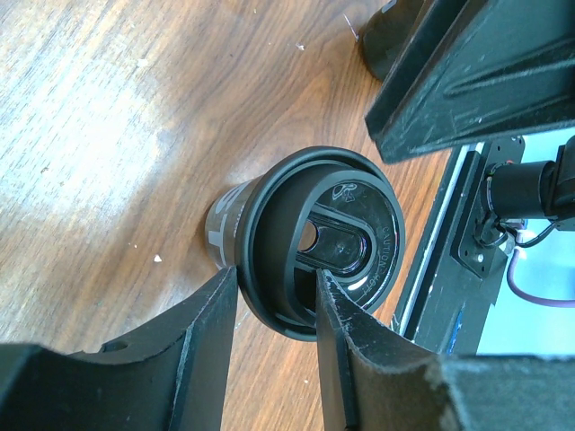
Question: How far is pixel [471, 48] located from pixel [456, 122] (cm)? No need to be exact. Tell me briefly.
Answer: Going straight from pixel [471, 48] to pixel [456, 122] covers 3 centimeters.

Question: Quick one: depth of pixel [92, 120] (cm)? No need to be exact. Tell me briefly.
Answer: Measured from the camera, pixel [92, 120] is 19 centimeters away.

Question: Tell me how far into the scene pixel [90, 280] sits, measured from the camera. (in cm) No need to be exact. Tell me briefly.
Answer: Along the camera's viewing axis, pixel [90, 280] is 19 centimeters out.

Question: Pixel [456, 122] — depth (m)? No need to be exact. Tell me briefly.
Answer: Along the camera's viewing axis, pixel [456, 122] is 0.14 meters out.

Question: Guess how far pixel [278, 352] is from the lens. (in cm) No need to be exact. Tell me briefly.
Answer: Along the camera's viewing axis, pixel [278, 352] is 26 centimeters out.

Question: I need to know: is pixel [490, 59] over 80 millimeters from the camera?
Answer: Yes

